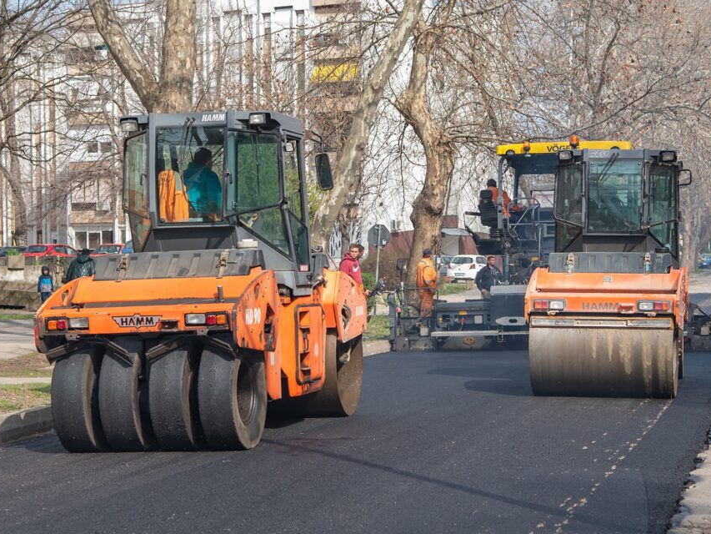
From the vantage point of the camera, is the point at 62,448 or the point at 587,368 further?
the point at 587,368

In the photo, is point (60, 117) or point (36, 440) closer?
point (36, 440)

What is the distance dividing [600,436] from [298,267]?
3.08 meters

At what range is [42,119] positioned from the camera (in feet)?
171

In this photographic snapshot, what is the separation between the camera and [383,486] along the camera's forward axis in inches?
301

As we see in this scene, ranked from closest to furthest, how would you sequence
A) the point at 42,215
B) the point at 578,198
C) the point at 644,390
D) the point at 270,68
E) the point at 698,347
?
the point at 644,390, the point at 578,198, the point at 698,347, the point at 270,68, the point at 42,215

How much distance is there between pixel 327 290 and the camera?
11013 mm

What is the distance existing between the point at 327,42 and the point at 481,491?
1615cm

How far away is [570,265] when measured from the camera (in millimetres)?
12997

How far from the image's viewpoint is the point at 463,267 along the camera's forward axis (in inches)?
2092

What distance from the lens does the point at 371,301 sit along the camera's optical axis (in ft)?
101

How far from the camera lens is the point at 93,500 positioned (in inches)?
289

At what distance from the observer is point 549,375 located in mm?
12358

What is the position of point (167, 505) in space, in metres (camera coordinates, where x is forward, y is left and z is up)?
(7.12, 1.15, -1.46)

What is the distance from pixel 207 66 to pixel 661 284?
79.2 feet

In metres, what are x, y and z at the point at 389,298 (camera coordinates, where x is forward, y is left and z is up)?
(19.46, -0.58, -0.53)

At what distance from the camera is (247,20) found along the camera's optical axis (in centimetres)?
2720

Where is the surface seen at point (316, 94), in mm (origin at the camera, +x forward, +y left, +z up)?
(24613, 833, 3668)

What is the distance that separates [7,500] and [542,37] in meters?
17.9

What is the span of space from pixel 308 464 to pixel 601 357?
465cm

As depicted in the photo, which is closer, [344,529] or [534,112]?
[344,529]

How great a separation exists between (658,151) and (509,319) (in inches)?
157

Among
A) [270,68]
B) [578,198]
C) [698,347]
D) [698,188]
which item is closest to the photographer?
[578,198]
